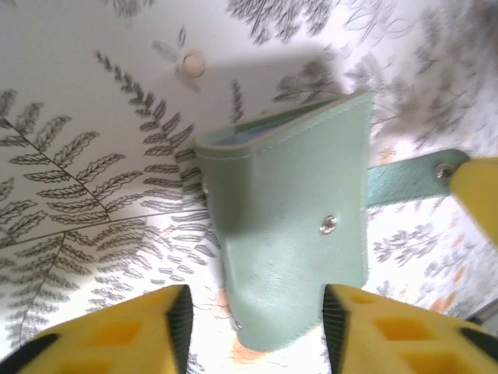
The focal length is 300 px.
Please report the distance between the lens and the silver snap stud at <445, 171>.
Answer:
5.6 inches
Please report the distance between the lens and the soft grey-green bifold card holder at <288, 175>.
Answer:
4.1 inches
Looking at the gripper, is the soft grey-green bifold card holder off to its left or its right?
Answer:
Right
In image terms, is the silver snap stud at <445, 171> left of the end effector? Reply YES or NO.
Answer:
NO
